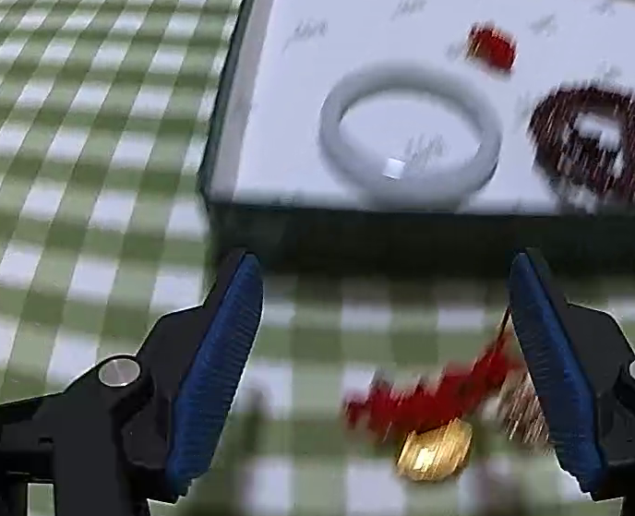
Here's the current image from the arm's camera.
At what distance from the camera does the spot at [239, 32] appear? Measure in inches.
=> The camera is separated from the spot at [239, 32] by 7.9 in.
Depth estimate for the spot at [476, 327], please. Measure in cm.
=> The depth of the spot at [476, 327] is 17.0 cm.
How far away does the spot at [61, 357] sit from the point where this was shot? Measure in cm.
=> The estimated depth of the spot at [61, 357] from the camera is 15.8 cm.
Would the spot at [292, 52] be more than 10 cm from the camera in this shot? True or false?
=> true
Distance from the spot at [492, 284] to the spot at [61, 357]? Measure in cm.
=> Taking depth into account, the spot at [61, 357] and the spot at [492, 284] are 13.5 cm apart.
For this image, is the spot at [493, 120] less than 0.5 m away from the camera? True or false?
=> true
